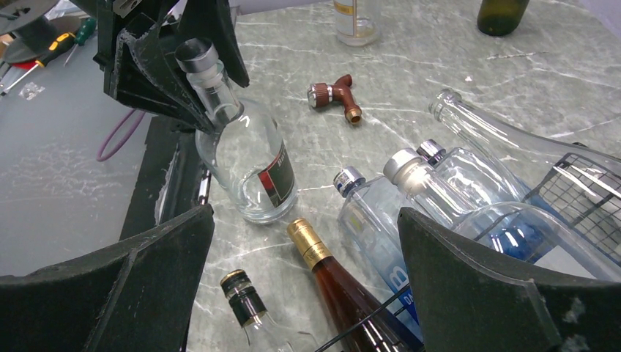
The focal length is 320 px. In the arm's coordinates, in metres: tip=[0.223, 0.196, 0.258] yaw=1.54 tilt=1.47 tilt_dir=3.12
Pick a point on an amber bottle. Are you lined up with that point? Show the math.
Amber bottle: at (382, 335)
Spot straight below the gripper: (335, 309)
Gap right in the picture ≈ 0.043 m
Gap up in the picture ≈ -0.027 m
Picture right, in the arm's axes = (cos(yaw), sin(yaw)) = (cos(1.54), sin(1.54)) = (0.031, 1.000)
Picture up, in the arm's axes = (-sin(yaw), cos(yaw)) = (-1.000, 0.031)
Move = gap right · picture right + gap up · picture up = 0.043 · (0.031, 1.000) + (-0.027) · (-1.000, 0.031) = (0.028, 0.042) m
Goal = tip + move = (0.223, 0.196) + (0.028, 0.042) = (0.251, 0.238) m
Distance to move = √(0.028² + 0.042²) = 0.050 m
Lined up (within 0.02 m)? 0.050 ≥ 0.02, so no
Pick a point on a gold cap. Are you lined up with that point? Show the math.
Gold cap: at (313, 249)
Spot straight below the gripper: (335, 309)
Gap right in the picture ≈ -0.022 m
Gap up in the picture ≈ 0.061 m
Picture right, in the arm's axes = (cos(yaw), sin(yaw)) = (cos(1.54), sin(1.54)) = (0.031, 1.000)
Picture up, in the arm's axes = (-sin(yaw), cos(yaw)) = (-1.000, 0.031)
Move = gap right · picture right + gap up · picture up = -0.022 · (0.031, 1.000) + 0.061 · (-1.000, 0.031) = (-0.062, -0.020) m
Goal = tip + move = (0.223, 0.196) + (-0.062, -0.020) = (0.161, 0.176) m
Distance to move = √((-0.062)² + (-0.020)²) = 0.065 m
Lined up (within 0.02 m)? 0.065 ≥ 0.02, so no
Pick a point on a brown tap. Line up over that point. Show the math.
Brown tap: at (322, 93)
Spot straight below the gripper: (335, 309)
Gap right in the picture ≈ -0.011 m
Gap up in the picture ≈ 0.332 m
Picture right, in the arm's axes = (cos(yaw), sin(yaw)) = (cos(1.54), sin(1.54)) = (0.031, 1.000)
Picture up, in the arm's axes = (-sin(yaw), cos(yaw)) = (-1.000, 0.031)
Move = gap right · picture right + gap up · picture up = -0.011 · (0.031, 1.000) + 0.332 · (-1.000, 0.031) = (-0.332, -0.001) m
Goal = tip + move = (0.223, 0.196) + (-0.332, -0.001) = (-0.109, 0.195) m
Distance to move = √((-0.332)² + (-0.001)²) = 0.332 m
Lined up before the move (within 0.02 m)? 0.332 ≥ 0.02, so no
